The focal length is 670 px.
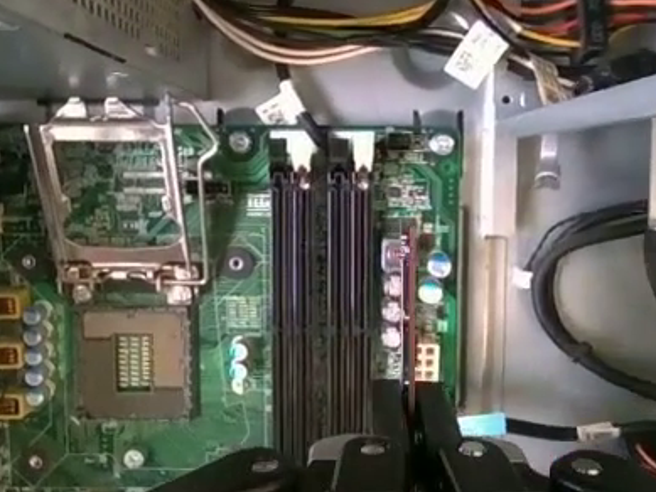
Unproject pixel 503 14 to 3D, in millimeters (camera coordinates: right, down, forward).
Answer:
(54, -71, 198)

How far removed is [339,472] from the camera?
108 millimetres

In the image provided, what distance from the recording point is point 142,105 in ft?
0.69

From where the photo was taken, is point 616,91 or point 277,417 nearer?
point 616,91

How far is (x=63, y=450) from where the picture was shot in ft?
0.83

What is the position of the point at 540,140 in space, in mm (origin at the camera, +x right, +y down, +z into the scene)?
(79, -39, 243)

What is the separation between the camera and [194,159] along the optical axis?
0.747 feet

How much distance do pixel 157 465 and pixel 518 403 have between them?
0.14m

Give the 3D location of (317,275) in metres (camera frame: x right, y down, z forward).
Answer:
(-0.003, 0.010, 0.236)

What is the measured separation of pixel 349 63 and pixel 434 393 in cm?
13.3

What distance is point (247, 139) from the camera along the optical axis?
235 mm

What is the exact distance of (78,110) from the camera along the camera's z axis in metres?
0.21

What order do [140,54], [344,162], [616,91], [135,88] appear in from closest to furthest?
1. [616,91]
2. [140,54]
3. [135,88]
4. [344,162]

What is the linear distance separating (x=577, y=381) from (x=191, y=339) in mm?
150

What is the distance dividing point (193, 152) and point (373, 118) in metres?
0.07

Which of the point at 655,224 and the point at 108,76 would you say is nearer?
the point at 108,76

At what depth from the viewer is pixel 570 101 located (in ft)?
0.49

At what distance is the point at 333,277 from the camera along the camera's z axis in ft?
0.77

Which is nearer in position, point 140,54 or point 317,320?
point 140,54

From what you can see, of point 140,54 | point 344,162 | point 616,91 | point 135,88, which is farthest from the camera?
point 344,162

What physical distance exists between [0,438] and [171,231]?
10.0cm

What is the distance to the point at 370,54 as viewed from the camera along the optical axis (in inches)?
9.48

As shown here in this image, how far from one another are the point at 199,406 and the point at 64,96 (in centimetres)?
11.9
